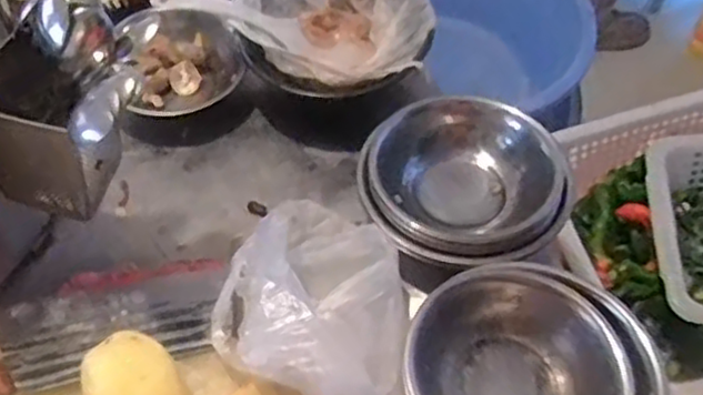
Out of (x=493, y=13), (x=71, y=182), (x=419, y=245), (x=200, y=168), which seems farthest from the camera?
(x=493, y=13)

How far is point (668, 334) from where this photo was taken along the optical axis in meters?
0.789

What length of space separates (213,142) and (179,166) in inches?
1.60

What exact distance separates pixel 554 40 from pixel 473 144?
65.9 centimetres

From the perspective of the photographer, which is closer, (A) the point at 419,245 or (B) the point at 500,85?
(A) the point at 419,245

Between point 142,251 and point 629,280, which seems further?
point 629,280

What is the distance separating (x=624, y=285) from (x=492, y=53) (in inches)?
24.29

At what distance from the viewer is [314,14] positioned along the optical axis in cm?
75.1

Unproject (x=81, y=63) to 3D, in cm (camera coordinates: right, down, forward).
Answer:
(-18.0, -9.0, 49.4)

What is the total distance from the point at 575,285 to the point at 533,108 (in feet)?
2.476

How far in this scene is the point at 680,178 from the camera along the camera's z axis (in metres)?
0.803

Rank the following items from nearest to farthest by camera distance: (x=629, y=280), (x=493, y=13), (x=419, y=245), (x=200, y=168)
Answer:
(x=419, y=245) → (x=200, y=168) → (x=629, y=280) → (x=493, y=13)

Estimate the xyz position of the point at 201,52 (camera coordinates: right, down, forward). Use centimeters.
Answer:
(-15.1, -14.6, 75.5)

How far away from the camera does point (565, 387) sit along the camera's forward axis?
1.824ft

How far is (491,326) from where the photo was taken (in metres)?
0.582

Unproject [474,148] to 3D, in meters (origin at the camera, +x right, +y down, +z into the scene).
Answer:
(0.102, -0.041, 0.647)

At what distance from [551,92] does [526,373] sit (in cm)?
76.9

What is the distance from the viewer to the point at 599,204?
85.5 centimetres

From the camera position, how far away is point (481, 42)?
1.343m

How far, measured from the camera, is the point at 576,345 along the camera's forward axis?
1.845 feet

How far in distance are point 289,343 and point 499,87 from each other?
3.034 ft

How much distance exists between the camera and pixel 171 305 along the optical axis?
563 millimetres

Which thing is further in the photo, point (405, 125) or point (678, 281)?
point (678, 281)
